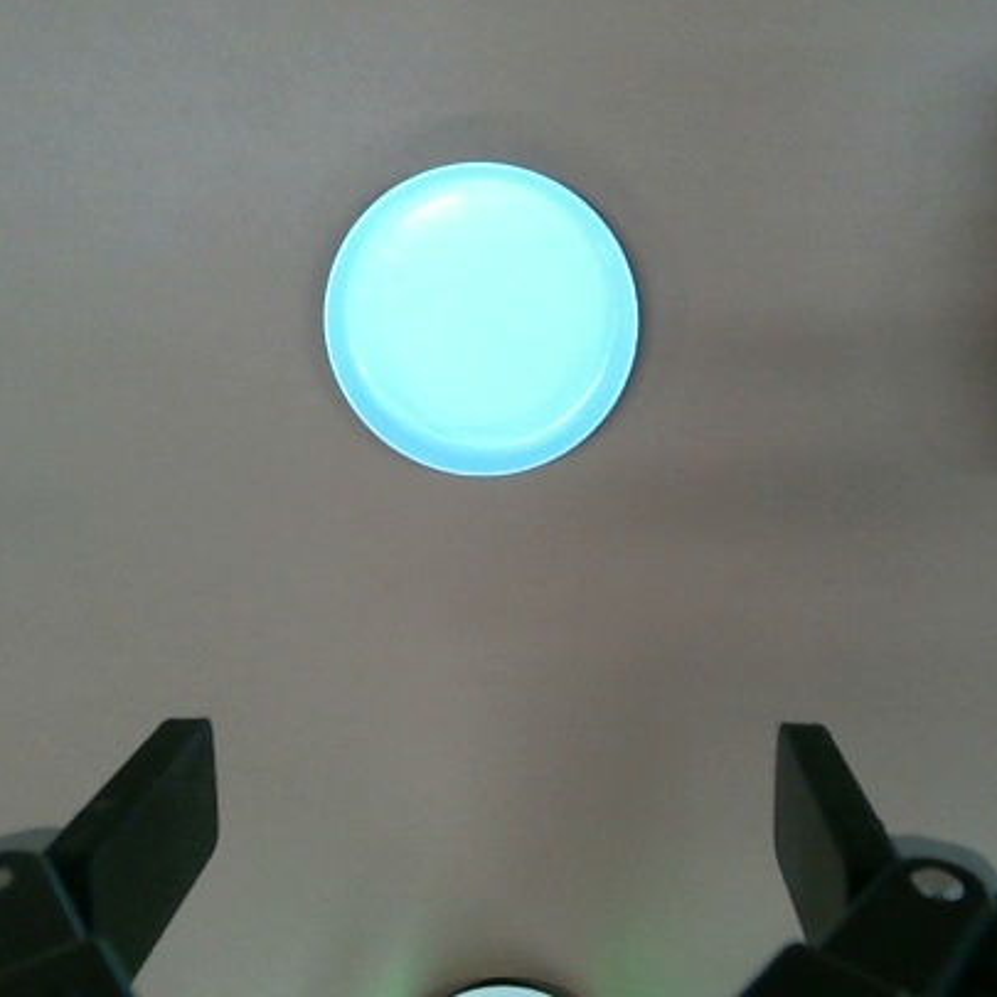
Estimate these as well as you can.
the blue plate seen at (483, 306) lateral side = Left
the blue plate seen at (483, 306) above/below tool axis (wrist cam) = 9.2 centimetres up
end effector to the blue plate seen at (483, 306) axial = 42.3 centimetres
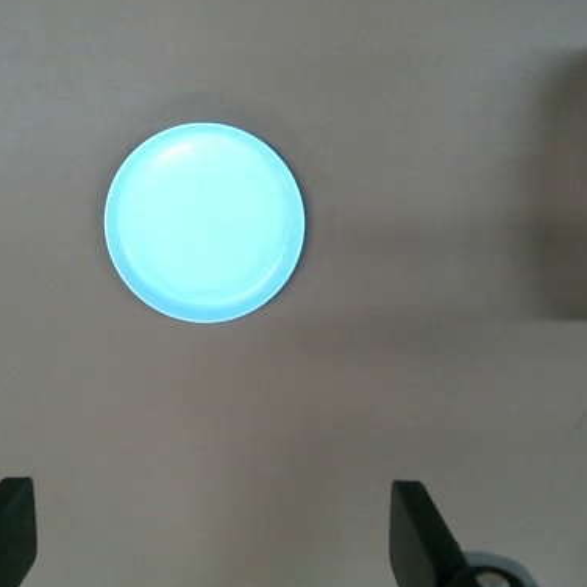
the blue plate seen at (205, 208) lateral side = Left
the blue plate seen at (205, 208) above/below tool axis (wrist cam) = 9.9 centimetres up
end effector to the blue plate seen at (205, 208) axial = 41.9 centimetres
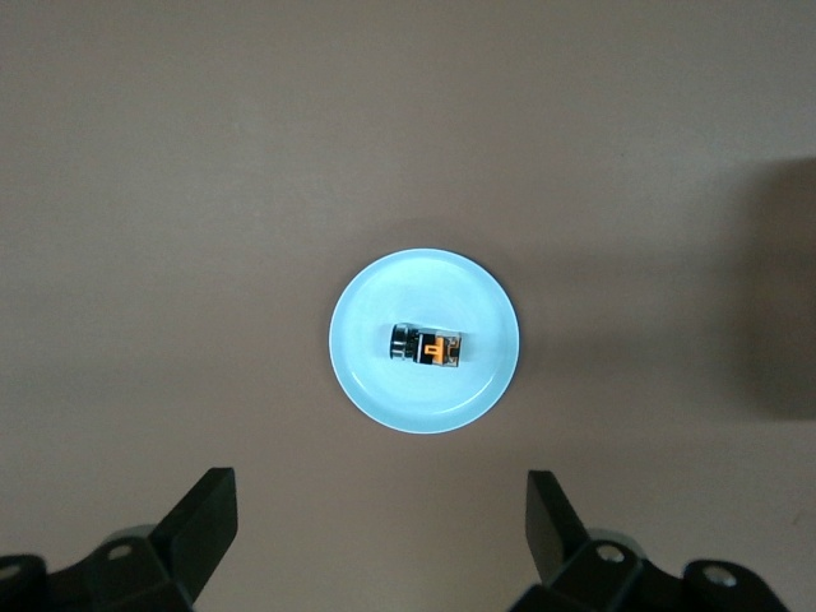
the blue plate seen at (429, 287) lateral side = Right
the blue plate seen at (429, 287) above/below tool axis (wrist cam) = 5.7 centimetres up
end effector to the blue plate seen at (429, 287) axial = 33.2 centimetres
